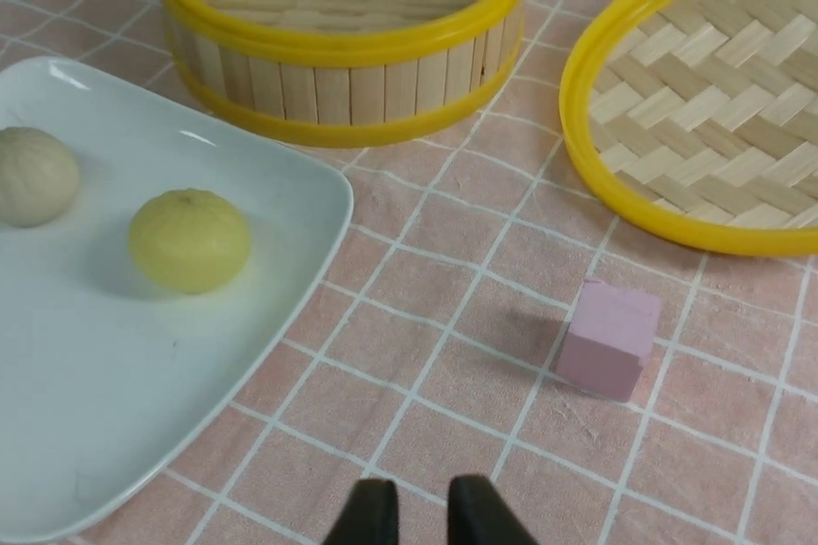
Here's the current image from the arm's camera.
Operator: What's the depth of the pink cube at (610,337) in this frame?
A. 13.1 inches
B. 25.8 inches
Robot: A.
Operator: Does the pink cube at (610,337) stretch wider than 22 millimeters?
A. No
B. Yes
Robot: B.
